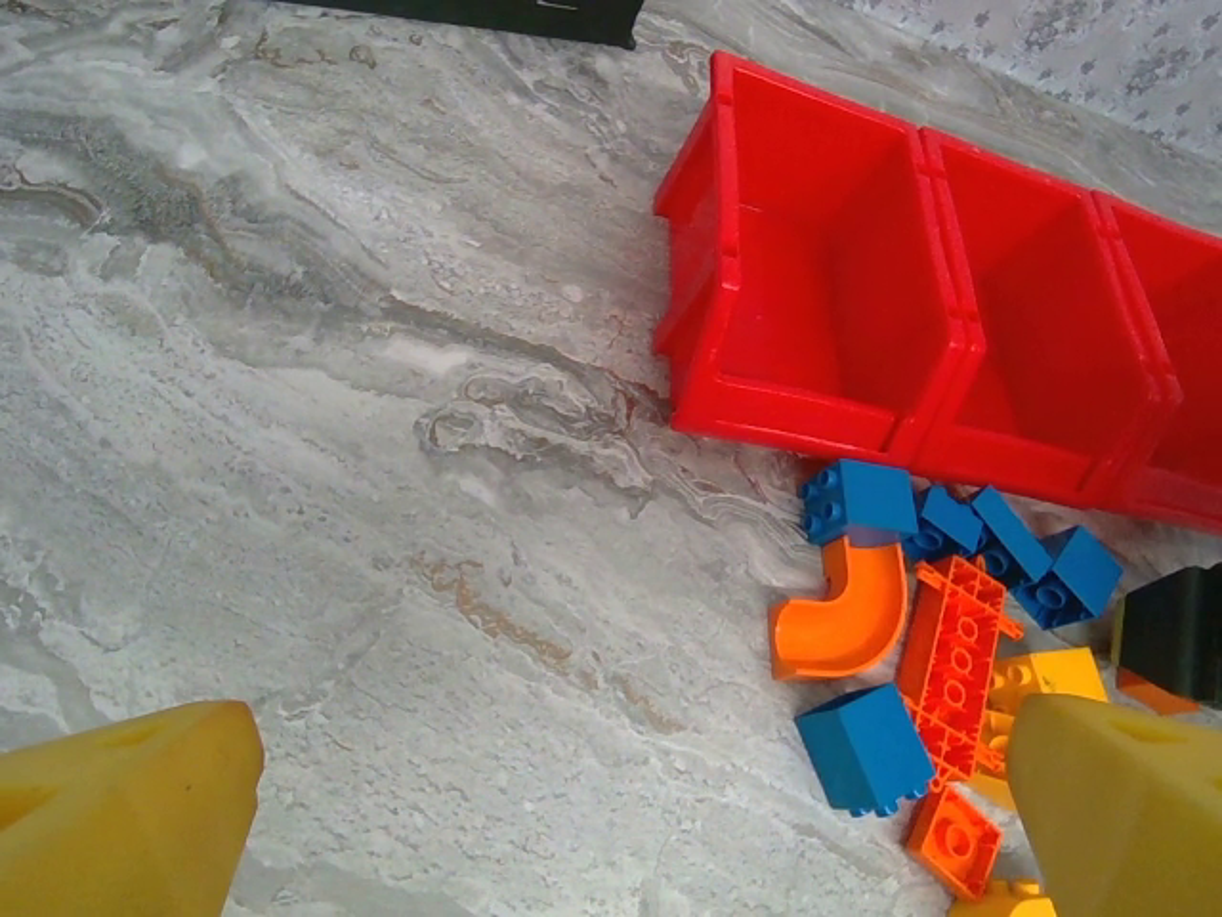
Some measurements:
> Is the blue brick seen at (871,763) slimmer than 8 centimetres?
Yes.
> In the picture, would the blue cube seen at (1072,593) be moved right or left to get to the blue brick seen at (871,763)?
Left.
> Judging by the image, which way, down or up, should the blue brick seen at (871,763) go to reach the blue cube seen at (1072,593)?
Up.
